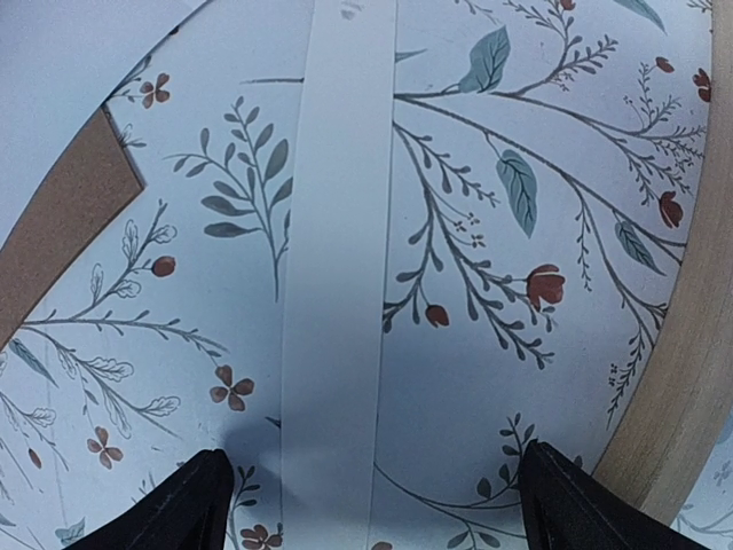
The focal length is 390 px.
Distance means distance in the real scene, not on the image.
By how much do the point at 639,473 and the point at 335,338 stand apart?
0.294ft

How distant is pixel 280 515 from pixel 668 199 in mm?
151

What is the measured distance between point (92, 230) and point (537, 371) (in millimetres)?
135

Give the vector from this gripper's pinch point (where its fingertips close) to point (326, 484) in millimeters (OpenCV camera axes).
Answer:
(-13, 5, 2)

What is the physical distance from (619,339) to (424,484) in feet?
0.224

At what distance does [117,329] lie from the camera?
0.321 ft

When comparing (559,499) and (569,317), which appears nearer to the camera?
(559,499)

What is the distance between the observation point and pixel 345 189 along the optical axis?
0.321ft

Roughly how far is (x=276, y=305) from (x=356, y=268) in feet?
0.074

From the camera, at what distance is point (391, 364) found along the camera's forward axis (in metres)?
0.096

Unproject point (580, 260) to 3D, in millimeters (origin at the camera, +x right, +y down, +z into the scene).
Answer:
(58, -3, 96)

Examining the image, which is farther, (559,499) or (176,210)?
(176,210)

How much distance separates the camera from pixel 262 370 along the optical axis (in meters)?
0.097

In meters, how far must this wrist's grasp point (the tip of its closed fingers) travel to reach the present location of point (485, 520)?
0.038

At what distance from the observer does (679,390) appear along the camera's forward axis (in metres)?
0.076

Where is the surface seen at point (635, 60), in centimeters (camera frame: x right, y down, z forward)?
(9.1, -7.2, 9.8)

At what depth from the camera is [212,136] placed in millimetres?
99

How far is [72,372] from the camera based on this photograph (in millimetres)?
98

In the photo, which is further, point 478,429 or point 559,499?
point 478,429

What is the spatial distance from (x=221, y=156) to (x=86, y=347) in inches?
2.86

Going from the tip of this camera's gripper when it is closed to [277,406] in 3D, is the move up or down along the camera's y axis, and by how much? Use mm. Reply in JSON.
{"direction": "up", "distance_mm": 17}

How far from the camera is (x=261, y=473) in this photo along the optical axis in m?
0.096

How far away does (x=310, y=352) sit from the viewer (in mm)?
97

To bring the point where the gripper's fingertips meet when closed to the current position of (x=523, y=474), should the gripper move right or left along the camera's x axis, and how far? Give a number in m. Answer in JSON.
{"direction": "right", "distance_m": 0.041}

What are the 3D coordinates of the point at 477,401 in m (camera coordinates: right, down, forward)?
(0.028, 0.033, 0.096)
